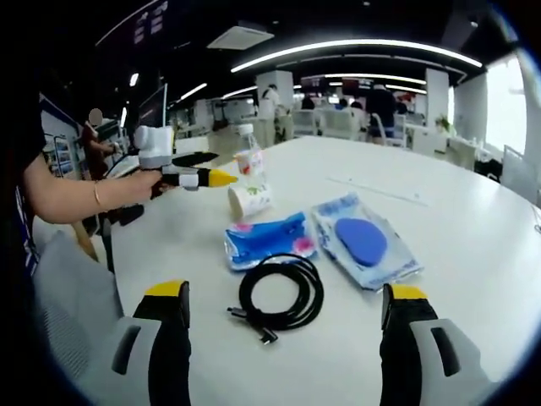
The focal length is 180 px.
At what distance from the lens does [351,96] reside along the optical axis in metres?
2.611

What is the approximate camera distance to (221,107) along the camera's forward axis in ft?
15.589

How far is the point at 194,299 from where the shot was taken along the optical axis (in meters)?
0.205

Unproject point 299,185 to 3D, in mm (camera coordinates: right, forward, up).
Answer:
(48, 475, 54)

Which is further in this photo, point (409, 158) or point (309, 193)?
point (409, 158)

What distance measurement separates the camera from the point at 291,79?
489.6 cm

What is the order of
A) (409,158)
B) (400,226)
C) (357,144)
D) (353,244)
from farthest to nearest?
1. (357,144)
2. (409,158)
3. (400,226)
4. (353,244)

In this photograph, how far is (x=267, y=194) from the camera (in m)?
0.363

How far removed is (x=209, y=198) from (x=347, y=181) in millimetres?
387

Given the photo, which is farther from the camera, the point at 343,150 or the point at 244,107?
the point at 244,107

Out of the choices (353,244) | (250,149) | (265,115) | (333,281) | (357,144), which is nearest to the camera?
(333,281)

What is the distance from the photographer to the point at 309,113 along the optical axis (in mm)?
2738

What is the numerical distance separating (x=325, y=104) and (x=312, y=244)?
11.530 feet

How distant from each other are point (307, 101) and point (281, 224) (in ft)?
10.348

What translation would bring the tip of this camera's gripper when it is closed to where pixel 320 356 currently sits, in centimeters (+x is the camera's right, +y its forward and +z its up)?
(2.9, 0.6, -10.2)

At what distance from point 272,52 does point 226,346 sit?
516.8cm

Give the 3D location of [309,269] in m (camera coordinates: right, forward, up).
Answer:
(0.038, 0.233, -0.087)

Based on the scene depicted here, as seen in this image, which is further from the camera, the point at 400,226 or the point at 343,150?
the point at 343,150

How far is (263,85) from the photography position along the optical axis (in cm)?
488.0

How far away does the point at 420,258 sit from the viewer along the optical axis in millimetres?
218

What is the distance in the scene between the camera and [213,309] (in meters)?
0.192

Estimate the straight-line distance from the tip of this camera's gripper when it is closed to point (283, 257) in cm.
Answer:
12.9

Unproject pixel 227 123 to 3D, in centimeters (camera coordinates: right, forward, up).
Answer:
(-167.1, 494.9, 253.6)

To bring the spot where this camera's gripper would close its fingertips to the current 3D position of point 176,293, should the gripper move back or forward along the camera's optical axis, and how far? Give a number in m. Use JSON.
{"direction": "back", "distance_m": 0.050}

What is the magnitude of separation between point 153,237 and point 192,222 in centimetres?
10.6

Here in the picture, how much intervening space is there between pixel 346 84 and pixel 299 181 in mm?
3197

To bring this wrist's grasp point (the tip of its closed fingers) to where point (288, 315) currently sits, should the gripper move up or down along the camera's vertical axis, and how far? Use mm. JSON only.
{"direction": "down", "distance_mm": 67}
